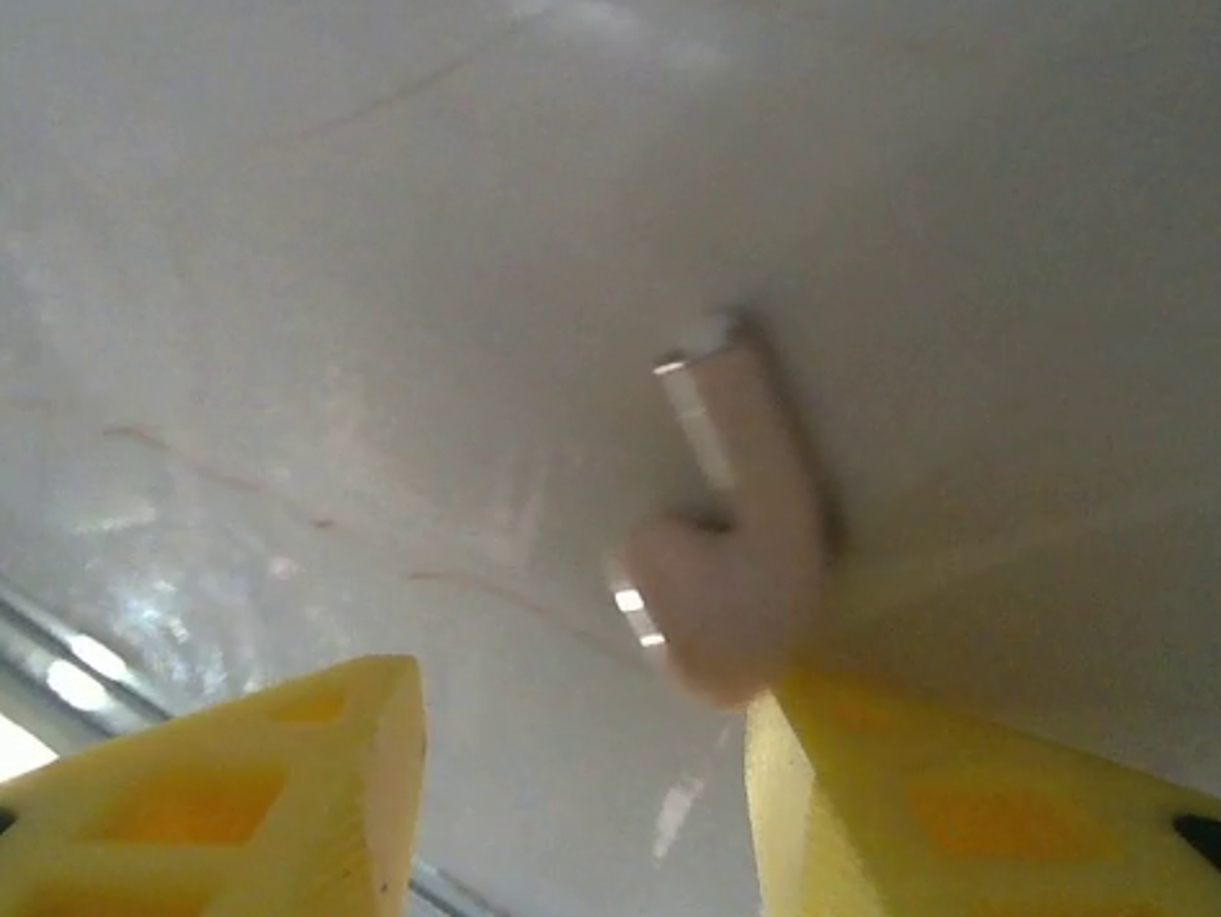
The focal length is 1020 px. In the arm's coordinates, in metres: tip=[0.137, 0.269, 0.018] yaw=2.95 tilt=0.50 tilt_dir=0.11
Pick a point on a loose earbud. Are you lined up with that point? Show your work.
Loose earbud: at (732, 537)
Going straight down, the gripper lands at: (626, 638)
Error right in the image: about 0.010 m
Error up in the image: about 0.021 m
Image right, in the arm's axes = (cos(yaw), sin(yaw)) = (cos(2.95), sin(2.95)) = (-0.982, 0.190)
Image up, in the arm's axes = (-sin(yaw), cos(yaw)) = (-0.190, -0.982)
Move = error right * image right + error up * image up = 0.010 * (-0.982, 0.190) + 0.021 * (-0.190, -0.982) = (-0.014, -0.019) m
Target = tip + move = (0.137, 0.269) + (-0.014, -0.019) = (0.123, 0.250) m
Length of the move = sqrt((-0.014)^2 + (-0.019)^2) = 0.024 m
Lined up (within 0.02 m)? 0.024 >= 0.02, so no
